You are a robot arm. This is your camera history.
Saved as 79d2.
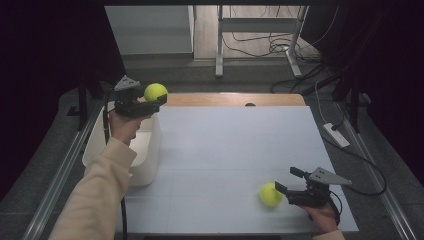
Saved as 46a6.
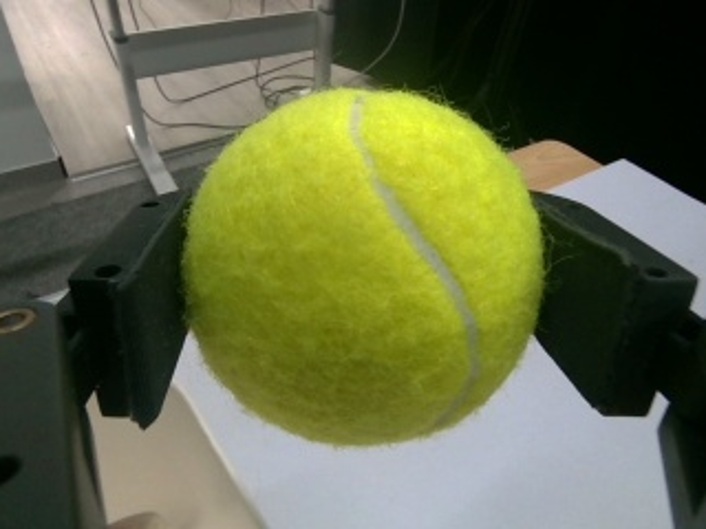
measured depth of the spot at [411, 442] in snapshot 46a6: 32.5 cm
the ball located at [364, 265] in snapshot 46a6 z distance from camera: 7.4 cm
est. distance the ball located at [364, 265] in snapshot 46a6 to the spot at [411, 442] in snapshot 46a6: 28.1 cm
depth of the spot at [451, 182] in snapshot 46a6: 7.8 cm
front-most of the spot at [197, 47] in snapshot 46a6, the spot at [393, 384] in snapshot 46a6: the spot at [393, 384] in snapshot 46a6
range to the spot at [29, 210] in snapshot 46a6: 143.3 cm
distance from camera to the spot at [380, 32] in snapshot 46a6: 188.9 cm
